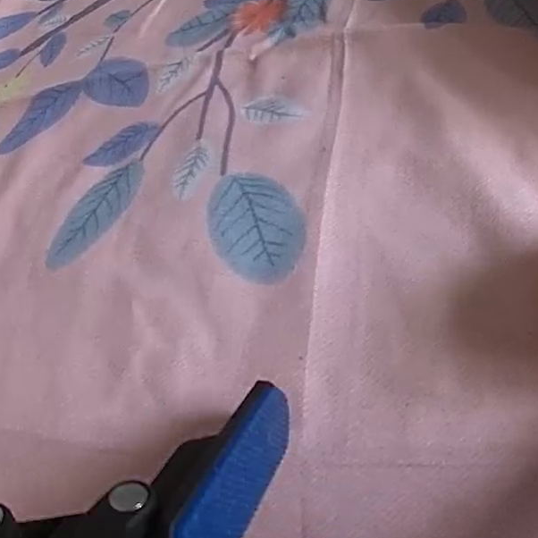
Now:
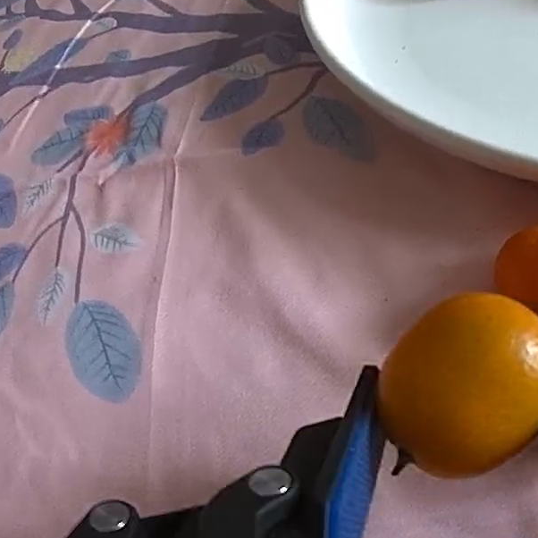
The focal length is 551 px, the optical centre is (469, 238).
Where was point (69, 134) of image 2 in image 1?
[211, 17]
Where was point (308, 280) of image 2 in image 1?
[510, 153]
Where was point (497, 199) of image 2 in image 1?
out of view
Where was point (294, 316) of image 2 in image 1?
[495, 190]
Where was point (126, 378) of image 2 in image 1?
[284, 255]
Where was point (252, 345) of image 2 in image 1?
[446, 219]
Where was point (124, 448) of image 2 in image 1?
[277, 335]
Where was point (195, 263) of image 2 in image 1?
[373, 133]
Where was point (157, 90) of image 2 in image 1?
out of view
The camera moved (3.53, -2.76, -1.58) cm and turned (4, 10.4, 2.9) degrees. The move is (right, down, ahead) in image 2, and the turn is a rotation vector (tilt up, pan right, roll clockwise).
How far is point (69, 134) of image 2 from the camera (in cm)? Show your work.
In image 1: (211, 17)
Lens distortion: too large to triangulate
Estimated depth: about 20.7 cm
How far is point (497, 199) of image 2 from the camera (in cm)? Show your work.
In image 1: out of view, so can't triangulate
Estimated depth: about 20.7 cm
